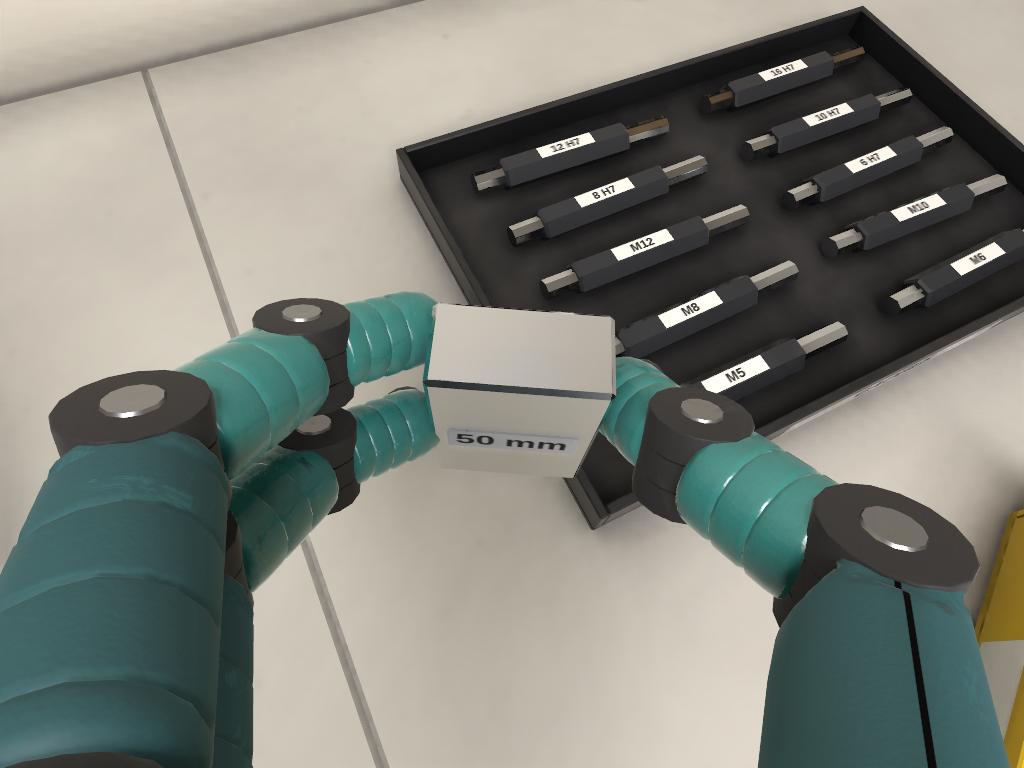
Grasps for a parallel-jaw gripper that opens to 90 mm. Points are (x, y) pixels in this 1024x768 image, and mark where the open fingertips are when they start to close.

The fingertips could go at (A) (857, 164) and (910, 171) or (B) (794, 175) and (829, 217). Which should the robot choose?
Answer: B

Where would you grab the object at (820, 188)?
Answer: [[845, 152], [890, 198]]

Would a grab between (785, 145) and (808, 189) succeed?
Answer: No

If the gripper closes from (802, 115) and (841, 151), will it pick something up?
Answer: Yes

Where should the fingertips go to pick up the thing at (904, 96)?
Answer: [[807, 111], [846, 152]]

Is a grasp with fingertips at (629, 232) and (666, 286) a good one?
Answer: Yes

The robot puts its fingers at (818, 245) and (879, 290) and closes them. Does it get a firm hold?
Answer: No

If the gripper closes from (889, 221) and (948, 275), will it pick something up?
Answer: No

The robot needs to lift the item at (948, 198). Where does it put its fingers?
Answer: [[891, 198], [937, 248]]

